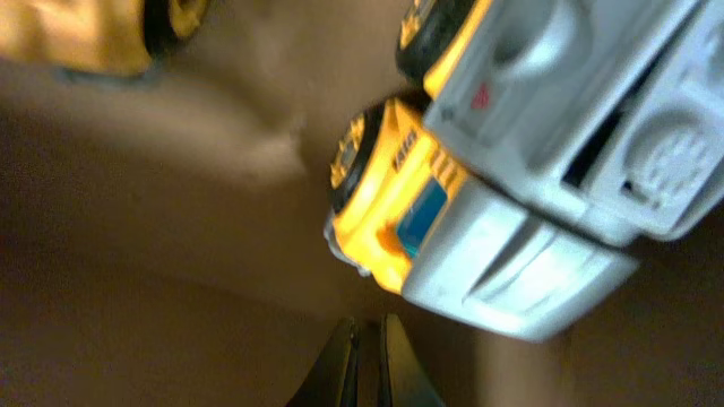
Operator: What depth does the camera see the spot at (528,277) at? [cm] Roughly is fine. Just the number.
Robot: 7
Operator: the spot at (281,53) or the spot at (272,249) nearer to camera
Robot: spot at (281,53)
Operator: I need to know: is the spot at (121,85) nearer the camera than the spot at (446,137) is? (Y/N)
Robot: N
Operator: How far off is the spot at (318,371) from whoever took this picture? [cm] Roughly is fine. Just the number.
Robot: 7
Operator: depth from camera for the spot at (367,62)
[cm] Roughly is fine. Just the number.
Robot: 11
